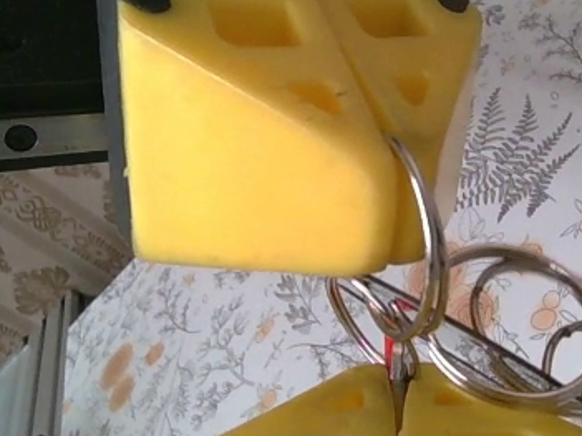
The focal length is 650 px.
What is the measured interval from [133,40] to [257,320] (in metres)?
0.404

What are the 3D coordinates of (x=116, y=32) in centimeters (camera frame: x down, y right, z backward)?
(-2.2, -2.0, -7.8)

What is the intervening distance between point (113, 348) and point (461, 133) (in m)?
0.568

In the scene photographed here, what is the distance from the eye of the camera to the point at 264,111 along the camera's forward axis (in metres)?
0.070

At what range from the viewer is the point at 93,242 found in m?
0.770

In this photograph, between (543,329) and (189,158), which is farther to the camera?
(543,329)

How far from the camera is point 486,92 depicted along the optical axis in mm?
424

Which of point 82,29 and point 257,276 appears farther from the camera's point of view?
point 257,276

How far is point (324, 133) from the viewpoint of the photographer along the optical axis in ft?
0.224

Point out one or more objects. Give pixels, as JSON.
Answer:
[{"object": "keyring", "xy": [421, 211]}]

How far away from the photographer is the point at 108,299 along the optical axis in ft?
2.263

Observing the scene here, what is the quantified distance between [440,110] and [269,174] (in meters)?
0.021

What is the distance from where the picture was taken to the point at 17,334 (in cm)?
79.5

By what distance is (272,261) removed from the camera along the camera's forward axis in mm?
79

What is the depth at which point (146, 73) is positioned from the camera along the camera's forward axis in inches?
2.97

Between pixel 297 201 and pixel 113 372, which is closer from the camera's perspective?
pixel 297 201

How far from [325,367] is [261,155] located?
1.078ft

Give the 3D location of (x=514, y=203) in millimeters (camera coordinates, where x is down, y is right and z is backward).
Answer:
(-8, 123, -346)
